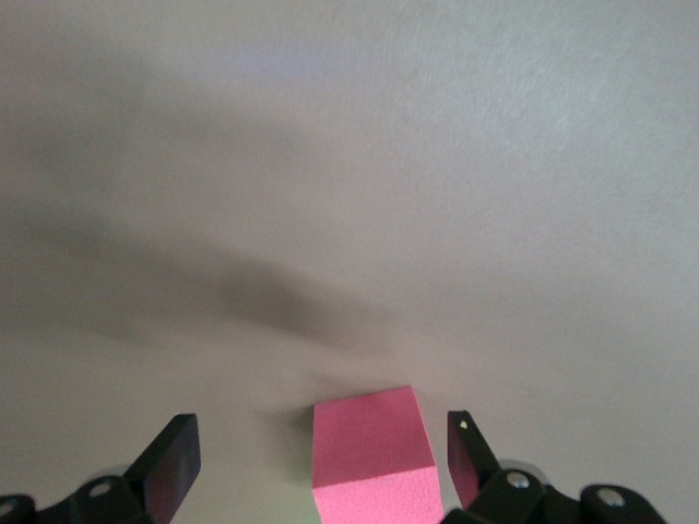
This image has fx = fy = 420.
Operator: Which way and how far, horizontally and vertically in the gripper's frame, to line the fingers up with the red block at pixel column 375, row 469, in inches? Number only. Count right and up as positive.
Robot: 0.9, -1.5
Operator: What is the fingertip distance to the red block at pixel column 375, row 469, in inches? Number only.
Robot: 2.0
